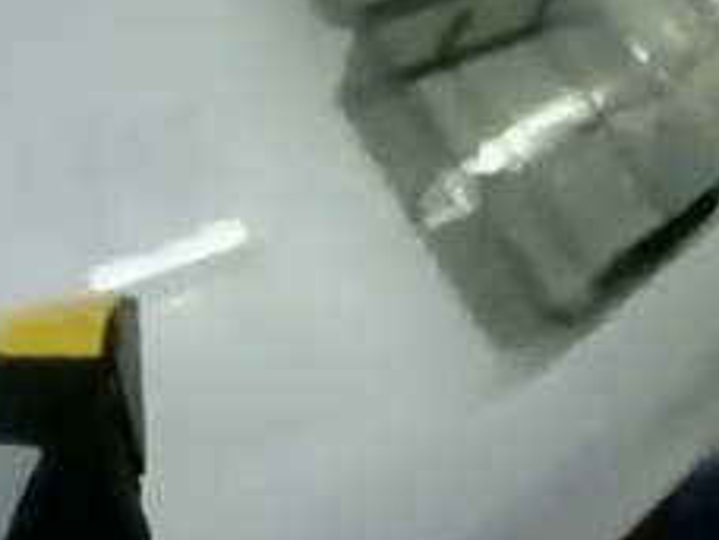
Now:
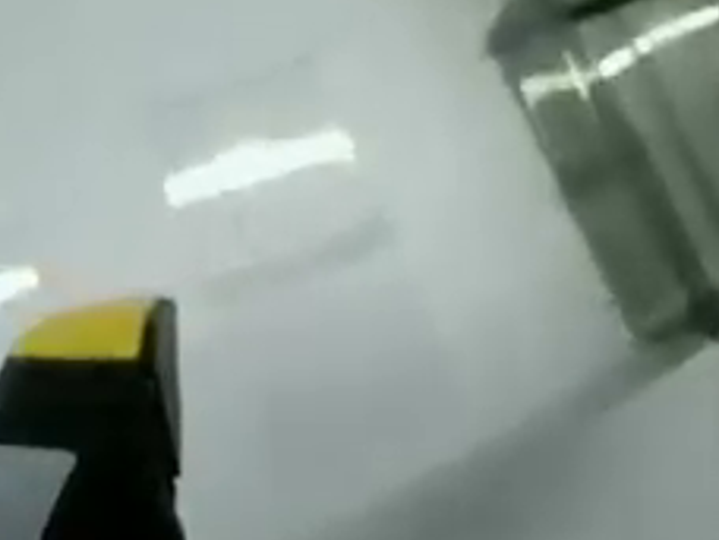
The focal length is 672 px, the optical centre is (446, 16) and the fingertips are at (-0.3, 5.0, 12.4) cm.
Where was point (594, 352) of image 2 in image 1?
[460, 362]
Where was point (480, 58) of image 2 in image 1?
[330, 113]
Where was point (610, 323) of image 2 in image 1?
[470, 336]
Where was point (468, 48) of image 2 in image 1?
[319, 106]
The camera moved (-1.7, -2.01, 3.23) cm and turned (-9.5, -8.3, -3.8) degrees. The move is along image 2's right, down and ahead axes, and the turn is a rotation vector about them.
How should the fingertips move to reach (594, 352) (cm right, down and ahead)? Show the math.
In image 1: (460, 362)
Lens distortion: large, but it mostly cancels out here
Without the rotation = (460, 362) rotated by (9.5, 8.3, 3.8) degrees = (536, 237)
Parallax in y = 237 - 352 = -115 px
Pixels from centre = 237 - 16 = 221 px
Depth = (focal length * move down - pixels from centre * move ahead) / parallax = (672 * (-2.01) - 221 * 3.23) / (-115) = (-1350.72 - 713.83) / (-115) = -2064.55 / (-115) = 18.0 cm
Right of the camera: about 4.4 cm
Down from the camera: about 10.1 cm
Offset = (right, down, depth) - fingertips = (4.4, 10.1, 18.0) - (-0.3, 5.0, 12.4) = (4.7, 5.1, 5.6) cm
Between the fingers? no
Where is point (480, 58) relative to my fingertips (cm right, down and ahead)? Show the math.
In image 1: (330, 113)
Lens distortion: small
Without the rotation = (330, 113) rotated by (9.5, 8.3, 3.8) degrees = (427, -4)
Parallax in y = -4 - 58 = -62 px
Pixels from centre = -4 - 16 = -20 px
Depth = (focal length * move down - pixels from centre * move ahead) / parallax = (672 * (-2.01) - (-20) * 3.23) / (-62) = (-1350.72 - (-64.6)) / (-62) = -1286.12 / (-62) = 20.7 cm
Right of the camera = (x - centre x) * depth / focal length = (480 - 446) * 20.7 / 672 = 1.0 cm
Down from the camera = (y - centre y) * depth / focal length = (58 - 16) * 20.7 / 672 = 1.3 cm
Offset = (right, down, depth) - fingertips = (1.0, 1.3, 20.7) - (-0.3, 5.0, 12.4) = (1.3, -3.7, 8.3) cm
Between the fingers? no
